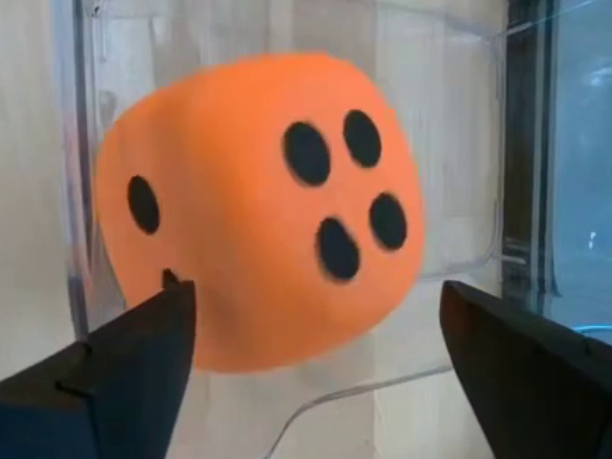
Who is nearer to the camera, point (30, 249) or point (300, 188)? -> Point (30, 249) and point (300, 188) differ in depth, and the closer of them is point (300, 188).
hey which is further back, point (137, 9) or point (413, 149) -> From the camera's viewpoint, the farther of point (137, 9) and point (413, 149) is point (413, 149).
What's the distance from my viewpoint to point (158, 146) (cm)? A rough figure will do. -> From the viewpoint of this photo, point (158, 146) is 12cm away.
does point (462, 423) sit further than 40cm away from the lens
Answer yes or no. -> No.
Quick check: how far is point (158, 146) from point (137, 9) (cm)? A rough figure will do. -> The straight-line distance between point (158, 146) and point (137, 9) is 9cm.
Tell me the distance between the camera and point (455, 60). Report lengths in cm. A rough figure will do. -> Judging by eye, point (455, 60) is 26cm from the camera.
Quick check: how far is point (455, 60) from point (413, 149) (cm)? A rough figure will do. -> Between point (455, 60) and point (413, 149), the distance is 6cm.
